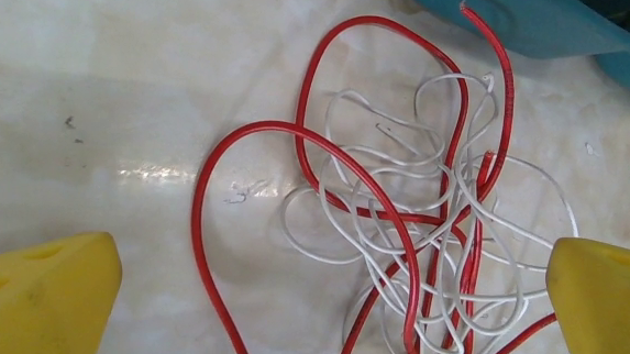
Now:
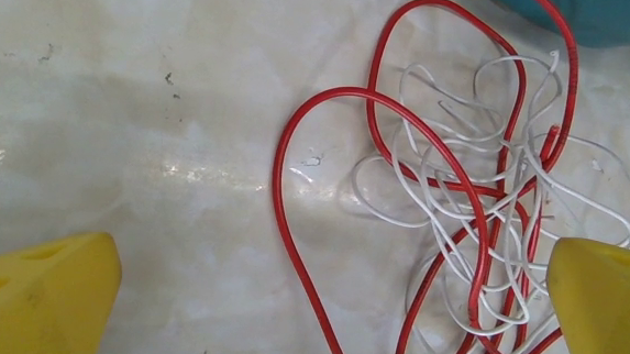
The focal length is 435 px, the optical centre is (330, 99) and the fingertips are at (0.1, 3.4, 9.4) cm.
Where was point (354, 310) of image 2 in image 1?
[285, 349]
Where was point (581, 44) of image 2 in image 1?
[526, 56]
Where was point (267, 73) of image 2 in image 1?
[183, 108]
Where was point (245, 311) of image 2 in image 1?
out of view
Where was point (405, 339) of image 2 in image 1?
out of view
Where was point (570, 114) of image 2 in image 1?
[507, 136]
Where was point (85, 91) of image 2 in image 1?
out of view
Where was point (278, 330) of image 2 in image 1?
out of view
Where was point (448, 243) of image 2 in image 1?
[381, 277]
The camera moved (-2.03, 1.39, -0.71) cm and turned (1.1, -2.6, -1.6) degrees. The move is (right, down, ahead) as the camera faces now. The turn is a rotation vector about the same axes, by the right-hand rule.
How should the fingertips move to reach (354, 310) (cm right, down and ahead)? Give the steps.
Match in image 1: (285, 349)
Lens distortion: small
Without the rotation = (285, 349) rotated by (-1.1, 2.6, 1.6) degrees = (297, 358)
Shift in x = 297 - 354 = -57 px
Pixels from centre = 297 - 330 = -33 px
Depth = (focal length × move right - pixels from centre × move ahead) / shift = (435 × (-2.03) - (-33) × (-0.71)) / (-57) = (-883.05 - 23.43) / (-57) = -906.48 / (-57) = 15.9 cm
Right of the camera = (x - centre x) × depth / focal length = (354 - 330) × 15.9 / 435 = 0.9 cm
Down from the camera = (y - centre y) × depth / focal length = (310 - 99) × 15.9 / 435 = 7.7 cm
Offset = (right, down, depth) - fingertips = (0.9, 7.7, 15.9) - (0.1, 3.4, 9.4) = (0.8, 4.3, 6.5) cm
If I closed now, would that point be between the fingertips? no
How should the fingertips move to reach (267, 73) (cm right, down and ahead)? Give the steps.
Match in image 1: (183, 108)
Lens distortion: small
Without the rotation = (183, 108) rotated by (-1.1, 2.6, 1.6) degrees = (204, 112)
Shift in x = 204 - 267 = -63 px
Pixels from centre = 204 - 330 = -126 px
Depth = (focal length × move right - pixels from centre × move ahead) / shift = (435 × (-2.03) - (-126) × (-0.71)) / (-63) = (-883.05 - 89.46) / (-63) = -972.51 / (-63) = 15.4 cm
Right of the camera = (x - centre x) × depth / focal length = (267 - 330) × 15.4 / 435 = -2.2 cm
Down from the camera = (y - centre y) × depth / focal length = (73 - 99) × 15.4 / 435 = -0.9 cm
Offset = (right, down, depth) - fingertips = (-2.2, -0.9, 15.4) - (0.1, 3.4, 9.4) = (-2.3, -4.3, 6.0) cm
If I closed now, would that point be between the fingertips? no
